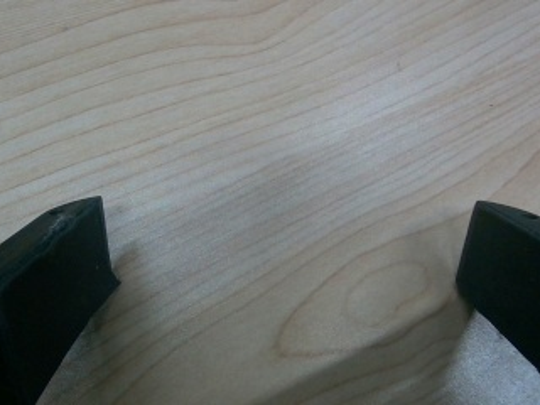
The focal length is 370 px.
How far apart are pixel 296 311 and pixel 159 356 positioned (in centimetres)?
3.6

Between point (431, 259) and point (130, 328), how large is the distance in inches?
3.20

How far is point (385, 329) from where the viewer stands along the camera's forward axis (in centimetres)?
9.3

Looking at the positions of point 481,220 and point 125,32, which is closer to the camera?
point 481,220

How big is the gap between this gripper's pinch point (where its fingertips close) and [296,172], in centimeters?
1.7

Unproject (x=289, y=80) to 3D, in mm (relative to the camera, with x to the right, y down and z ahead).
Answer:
(6, -42, 126)

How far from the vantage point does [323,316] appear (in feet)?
0.31

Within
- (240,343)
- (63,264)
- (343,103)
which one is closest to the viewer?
(63,264)

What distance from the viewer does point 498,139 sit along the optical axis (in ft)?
0.39

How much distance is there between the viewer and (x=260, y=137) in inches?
4.56

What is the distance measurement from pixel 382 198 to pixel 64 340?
8.7 cm

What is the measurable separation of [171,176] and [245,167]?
23 millimetres

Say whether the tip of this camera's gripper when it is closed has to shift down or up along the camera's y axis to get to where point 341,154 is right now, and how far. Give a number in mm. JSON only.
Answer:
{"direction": "up", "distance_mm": 22}

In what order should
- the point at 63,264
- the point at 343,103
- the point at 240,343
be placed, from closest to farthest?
the point at 63,264
the point at 240,343
the point at 343,103

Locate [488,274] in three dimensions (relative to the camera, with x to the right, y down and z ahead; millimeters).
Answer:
(46, 15, 80)

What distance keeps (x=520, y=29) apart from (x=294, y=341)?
0.463 feet

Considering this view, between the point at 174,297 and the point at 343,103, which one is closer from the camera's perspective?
the point at 174,297

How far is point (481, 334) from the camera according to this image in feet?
0.31

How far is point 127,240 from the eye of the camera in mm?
100

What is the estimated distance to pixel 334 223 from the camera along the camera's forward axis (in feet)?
0.34

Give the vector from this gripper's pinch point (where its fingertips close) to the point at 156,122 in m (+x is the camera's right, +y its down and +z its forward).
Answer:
(-0.040, -0.034, 0.003)

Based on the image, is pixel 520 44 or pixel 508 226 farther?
pixel 520 44

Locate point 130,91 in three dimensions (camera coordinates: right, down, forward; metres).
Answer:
(-0.047, -0.038, 0.122)

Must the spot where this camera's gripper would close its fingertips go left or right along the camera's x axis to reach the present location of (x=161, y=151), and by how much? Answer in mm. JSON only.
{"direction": "left", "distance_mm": 37}

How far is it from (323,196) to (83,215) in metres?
0.06

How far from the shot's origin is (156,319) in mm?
92

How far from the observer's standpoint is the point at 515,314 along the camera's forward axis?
0.243 ft
